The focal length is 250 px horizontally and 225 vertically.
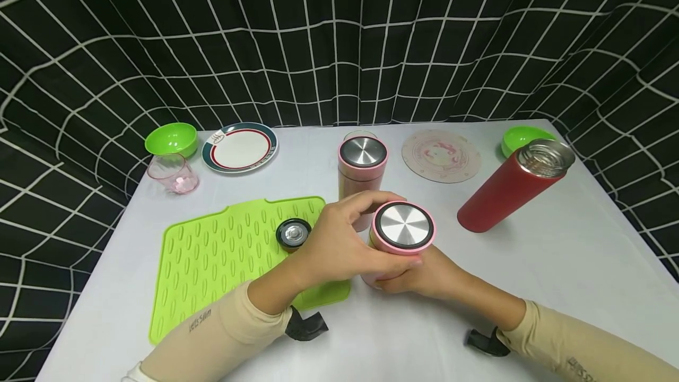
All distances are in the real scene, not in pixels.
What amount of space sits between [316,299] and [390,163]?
0.359 m

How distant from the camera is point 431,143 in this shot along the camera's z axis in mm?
606

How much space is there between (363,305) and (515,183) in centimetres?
31.0

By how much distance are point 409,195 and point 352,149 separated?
0.263m

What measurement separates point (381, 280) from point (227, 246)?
0.950 ft

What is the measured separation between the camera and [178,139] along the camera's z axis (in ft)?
1.966

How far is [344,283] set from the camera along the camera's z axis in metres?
0.416

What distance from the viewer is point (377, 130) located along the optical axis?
0.638 m

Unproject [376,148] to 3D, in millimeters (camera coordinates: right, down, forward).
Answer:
(53, -58, 315)

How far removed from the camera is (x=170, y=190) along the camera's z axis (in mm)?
549

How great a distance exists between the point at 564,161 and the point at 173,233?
63.9cm

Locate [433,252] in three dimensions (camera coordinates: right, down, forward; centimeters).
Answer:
(14.1, 9.7, 35.6)

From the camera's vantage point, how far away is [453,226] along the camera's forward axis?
1.624 ft

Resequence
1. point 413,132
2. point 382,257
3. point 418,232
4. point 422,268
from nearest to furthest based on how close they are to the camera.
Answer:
point 382,257
point 418,232
point 422,268
point 413,132

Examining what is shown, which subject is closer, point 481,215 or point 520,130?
point 481,215

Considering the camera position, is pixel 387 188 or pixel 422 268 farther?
pixel 387 188

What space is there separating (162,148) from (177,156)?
0.072m

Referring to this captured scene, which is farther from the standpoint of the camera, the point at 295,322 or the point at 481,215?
the point at 481,215

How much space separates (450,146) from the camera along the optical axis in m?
0.599

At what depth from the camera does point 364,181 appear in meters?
0.349

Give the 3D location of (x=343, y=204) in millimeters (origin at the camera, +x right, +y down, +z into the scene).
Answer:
(10, 16, 262)

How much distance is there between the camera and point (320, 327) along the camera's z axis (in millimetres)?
310

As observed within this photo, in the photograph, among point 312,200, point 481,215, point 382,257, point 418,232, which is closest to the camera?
point 382,257
